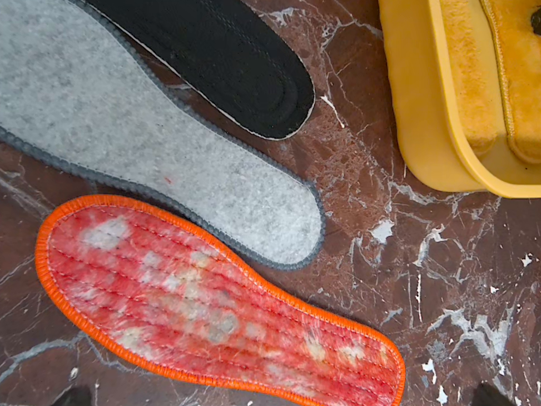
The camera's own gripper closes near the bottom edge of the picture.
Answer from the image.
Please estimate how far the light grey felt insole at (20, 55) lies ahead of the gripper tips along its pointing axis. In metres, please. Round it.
0.14 metres forward.
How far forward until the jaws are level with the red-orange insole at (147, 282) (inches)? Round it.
Roughly 4 inches ahead of the tips.
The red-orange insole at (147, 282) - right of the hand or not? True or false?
False
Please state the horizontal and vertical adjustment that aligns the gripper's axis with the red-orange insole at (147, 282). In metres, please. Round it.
Shift 0.07 metres left and 0.04 metres down.
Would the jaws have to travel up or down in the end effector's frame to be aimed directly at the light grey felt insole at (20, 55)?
It's up in the gripper's frame.
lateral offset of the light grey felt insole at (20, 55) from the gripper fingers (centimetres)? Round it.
Best guess: 14 centimetres left.
